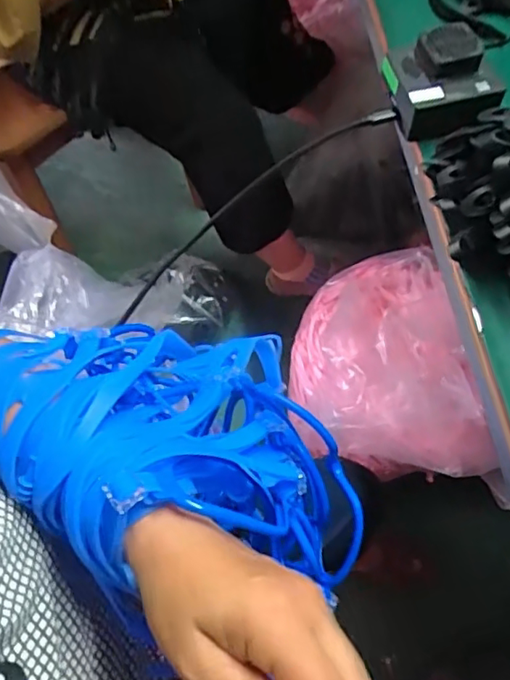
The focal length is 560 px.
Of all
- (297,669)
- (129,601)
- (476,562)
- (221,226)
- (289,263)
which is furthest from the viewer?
(289,263)

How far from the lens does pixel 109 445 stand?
0.957 ft

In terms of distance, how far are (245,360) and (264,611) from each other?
21.5 centimetres

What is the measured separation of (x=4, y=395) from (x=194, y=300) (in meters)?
0.86

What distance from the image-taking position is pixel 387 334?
87.0 centimetres

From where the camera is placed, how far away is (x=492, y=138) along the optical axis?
38.2 centimetres

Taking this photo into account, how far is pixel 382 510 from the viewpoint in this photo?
945 mm

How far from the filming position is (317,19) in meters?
1.29

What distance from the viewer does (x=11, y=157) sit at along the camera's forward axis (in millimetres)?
978

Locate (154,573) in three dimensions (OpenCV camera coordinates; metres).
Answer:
(-0.044, 0.102, 0.239)

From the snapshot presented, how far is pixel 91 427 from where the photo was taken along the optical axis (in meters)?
0.30

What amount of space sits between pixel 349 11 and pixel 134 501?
4.457 feet

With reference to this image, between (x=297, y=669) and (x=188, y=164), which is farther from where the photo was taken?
(x=188, y=164)

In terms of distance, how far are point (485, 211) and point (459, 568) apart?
0.73 meters

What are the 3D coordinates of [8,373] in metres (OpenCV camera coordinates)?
(-0.140, 0.020, 0.324)

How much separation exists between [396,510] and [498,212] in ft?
2.18

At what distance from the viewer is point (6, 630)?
0.26m

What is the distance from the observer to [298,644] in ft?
0.66

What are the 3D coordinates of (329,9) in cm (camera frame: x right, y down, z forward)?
(16.0, -69.4, 126.2)

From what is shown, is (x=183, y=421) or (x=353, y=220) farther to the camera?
(x=353, y=220)

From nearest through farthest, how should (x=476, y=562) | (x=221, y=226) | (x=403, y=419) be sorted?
(x=403, y=419), (x=476, y=562), (x=221, y=226)

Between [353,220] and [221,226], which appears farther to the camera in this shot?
[353,220]

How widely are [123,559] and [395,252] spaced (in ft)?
2.76
